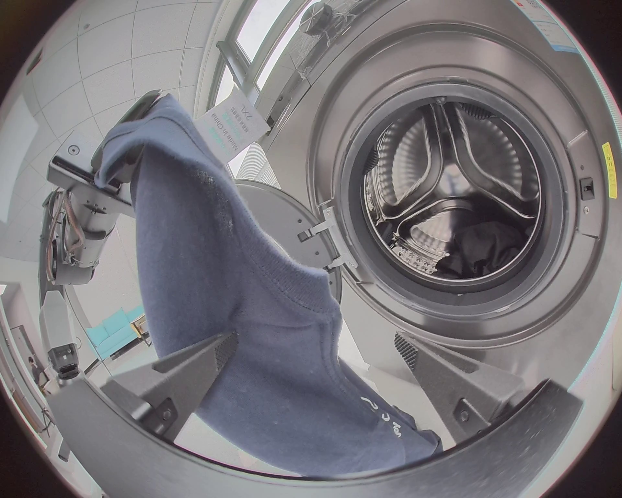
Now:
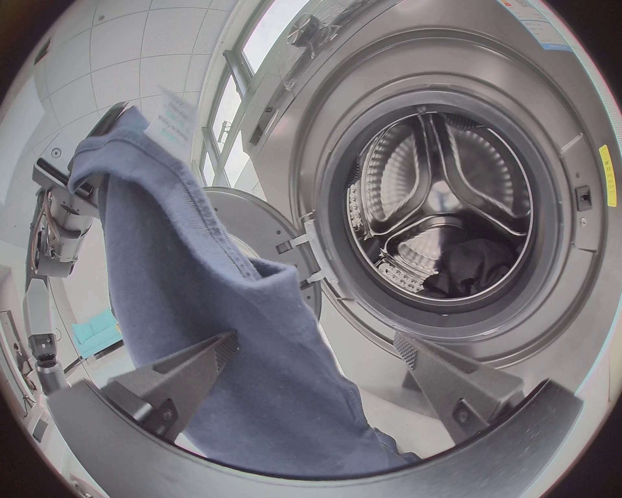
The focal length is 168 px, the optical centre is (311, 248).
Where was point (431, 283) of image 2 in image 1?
[444, 265]
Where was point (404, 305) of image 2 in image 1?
[420, 286]
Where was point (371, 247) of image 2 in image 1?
[385, 231]
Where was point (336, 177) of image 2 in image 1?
[356, 164]
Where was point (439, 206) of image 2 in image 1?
[450, 189]
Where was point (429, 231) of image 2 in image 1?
[441, 214]
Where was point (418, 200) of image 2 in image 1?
[429, 184]
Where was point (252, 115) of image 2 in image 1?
[262, 105]
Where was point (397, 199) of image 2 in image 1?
[406, 182]
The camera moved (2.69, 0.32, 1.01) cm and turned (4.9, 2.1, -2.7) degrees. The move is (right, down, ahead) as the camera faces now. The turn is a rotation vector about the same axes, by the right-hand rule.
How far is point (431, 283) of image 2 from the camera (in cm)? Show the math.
Same point in image 1: (444, 265)
Lens distortion: too large to triangulate
Estimated depth ≈ 33.0 cm
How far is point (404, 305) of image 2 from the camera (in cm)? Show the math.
Same point in image 1: (420, 286)
Lens distortion: too large to triangulate
Estimated depth ≈ 26.8 cm
